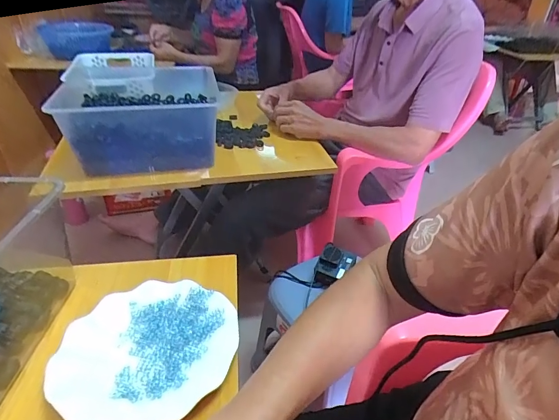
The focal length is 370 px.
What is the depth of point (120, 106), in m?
0.737
